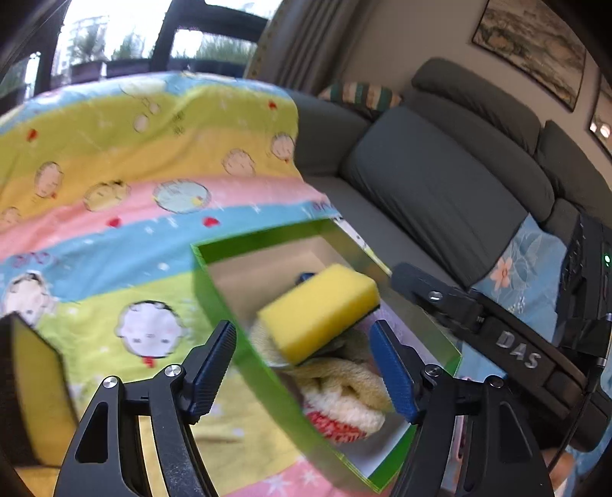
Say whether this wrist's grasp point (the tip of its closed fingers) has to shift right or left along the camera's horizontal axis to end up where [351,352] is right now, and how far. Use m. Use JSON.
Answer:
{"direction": "right", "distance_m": 0.039}

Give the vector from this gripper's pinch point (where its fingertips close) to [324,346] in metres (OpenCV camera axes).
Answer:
(0.016, 0.031, 0.041)

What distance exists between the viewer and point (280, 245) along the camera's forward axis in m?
0.30

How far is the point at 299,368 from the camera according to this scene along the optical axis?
0.18 meters

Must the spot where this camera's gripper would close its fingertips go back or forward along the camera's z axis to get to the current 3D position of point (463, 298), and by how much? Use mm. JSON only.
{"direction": "back", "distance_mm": 44}

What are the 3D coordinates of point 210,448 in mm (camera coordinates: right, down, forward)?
(-81, 162, 145)

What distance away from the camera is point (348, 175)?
71.7 cm

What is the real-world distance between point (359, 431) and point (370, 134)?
78.0 cm

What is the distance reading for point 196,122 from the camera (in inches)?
14.97

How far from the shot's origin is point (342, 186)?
0.69m

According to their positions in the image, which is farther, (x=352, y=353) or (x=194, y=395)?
(x=352, y=353)

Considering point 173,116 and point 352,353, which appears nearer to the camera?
point 352,353

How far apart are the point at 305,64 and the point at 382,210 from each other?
77.2cm

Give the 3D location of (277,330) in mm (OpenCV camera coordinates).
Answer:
(-20, 53, 173)

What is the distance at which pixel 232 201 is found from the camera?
0.39 meters

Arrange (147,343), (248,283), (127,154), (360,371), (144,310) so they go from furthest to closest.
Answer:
(127,154)
(248,283)
(144,310)
(147,343)
(360,371)

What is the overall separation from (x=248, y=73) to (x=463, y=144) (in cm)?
91.6

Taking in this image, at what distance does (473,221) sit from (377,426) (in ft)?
1.93

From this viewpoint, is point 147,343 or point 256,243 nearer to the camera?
point 147,343

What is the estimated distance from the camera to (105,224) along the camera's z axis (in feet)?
0.84

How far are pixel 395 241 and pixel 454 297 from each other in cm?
49.8

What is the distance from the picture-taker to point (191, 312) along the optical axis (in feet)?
0.76

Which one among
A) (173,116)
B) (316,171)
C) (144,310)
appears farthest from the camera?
(316,171)

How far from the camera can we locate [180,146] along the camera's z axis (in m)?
0.38

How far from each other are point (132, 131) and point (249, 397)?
483 millimetres

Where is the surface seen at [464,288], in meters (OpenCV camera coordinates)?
(0.441, 0.076, 0.536)

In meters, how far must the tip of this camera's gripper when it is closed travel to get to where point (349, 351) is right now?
0.07
